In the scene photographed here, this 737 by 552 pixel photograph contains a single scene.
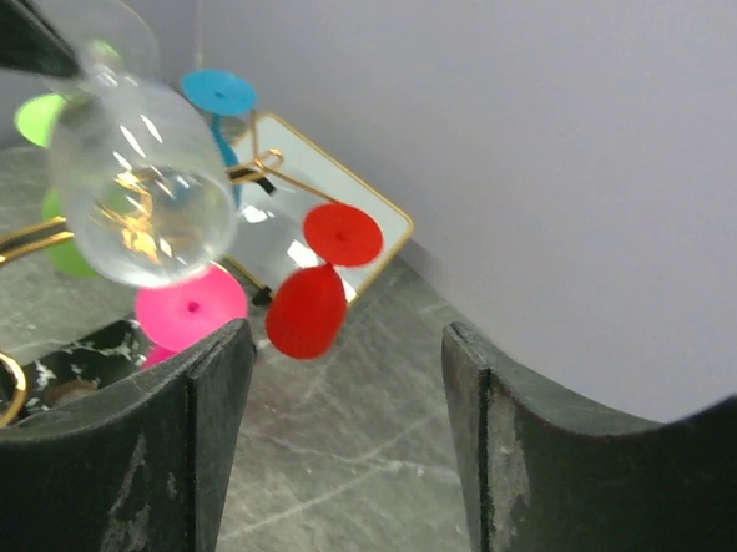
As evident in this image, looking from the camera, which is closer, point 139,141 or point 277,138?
point 139,141

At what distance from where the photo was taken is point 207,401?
0.342ft

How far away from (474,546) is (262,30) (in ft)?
2.790

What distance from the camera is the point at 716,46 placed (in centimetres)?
43.4

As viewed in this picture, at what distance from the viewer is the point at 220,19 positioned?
84.9 centimetres

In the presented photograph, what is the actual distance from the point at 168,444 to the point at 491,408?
2.39 inches

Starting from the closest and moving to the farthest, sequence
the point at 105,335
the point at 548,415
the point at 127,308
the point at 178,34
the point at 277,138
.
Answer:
1. the point at 548,415
2. the point at 105,335
3. the point at 127,308
4. the point at 277,138
5. the point at 178,34

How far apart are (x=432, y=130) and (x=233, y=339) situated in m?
0.603

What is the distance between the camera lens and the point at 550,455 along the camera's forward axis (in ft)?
0.229

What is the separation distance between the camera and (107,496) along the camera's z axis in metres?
0.063

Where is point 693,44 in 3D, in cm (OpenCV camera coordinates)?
(29.8, -21.2, 44.3)

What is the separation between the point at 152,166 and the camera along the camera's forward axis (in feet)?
0.602

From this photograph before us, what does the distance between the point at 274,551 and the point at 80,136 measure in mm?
471

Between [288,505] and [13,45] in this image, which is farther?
[288,505]

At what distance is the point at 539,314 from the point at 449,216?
0.192m

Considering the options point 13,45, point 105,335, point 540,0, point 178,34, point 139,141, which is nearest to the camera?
point 139,141

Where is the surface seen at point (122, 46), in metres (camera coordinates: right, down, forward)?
(-0.146, -0.136, 0.287)

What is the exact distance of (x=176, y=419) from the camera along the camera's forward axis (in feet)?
0.284

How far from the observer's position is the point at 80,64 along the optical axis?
279mm

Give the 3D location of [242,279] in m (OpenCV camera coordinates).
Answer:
(-0.183, 0.005, 0.713)

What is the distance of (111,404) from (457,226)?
0.674 meters

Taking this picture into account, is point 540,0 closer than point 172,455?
No

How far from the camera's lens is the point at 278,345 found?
0.530 meters
